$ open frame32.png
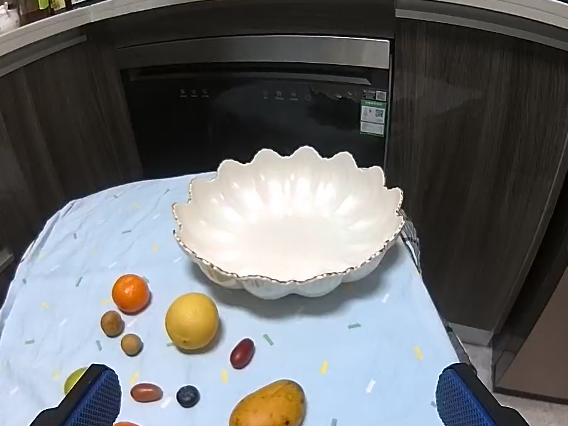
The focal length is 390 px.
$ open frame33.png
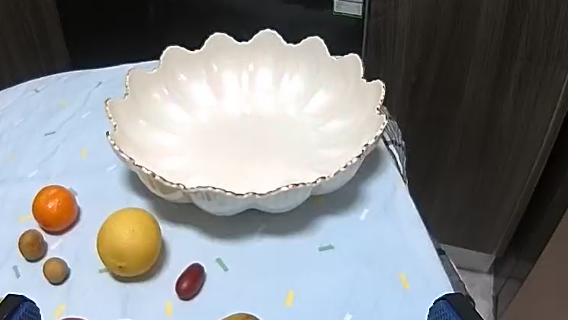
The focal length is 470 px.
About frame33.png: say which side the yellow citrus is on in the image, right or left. left
